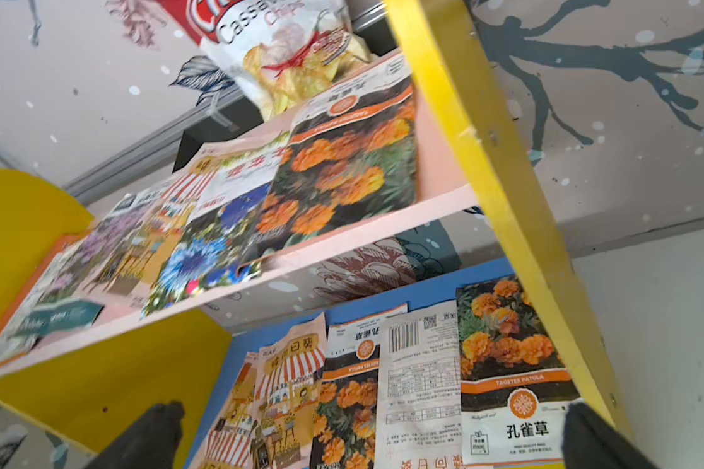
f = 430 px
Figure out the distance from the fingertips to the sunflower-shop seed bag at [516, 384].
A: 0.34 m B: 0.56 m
A: 0.34 m
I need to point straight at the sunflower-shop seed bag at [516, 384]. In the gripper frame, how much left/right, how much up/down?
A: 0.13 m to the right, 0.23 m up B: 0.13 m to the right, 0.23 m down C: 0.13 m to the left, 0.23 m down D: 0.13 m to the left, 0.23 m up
B: 0.13 m to the right, 0.23 m down
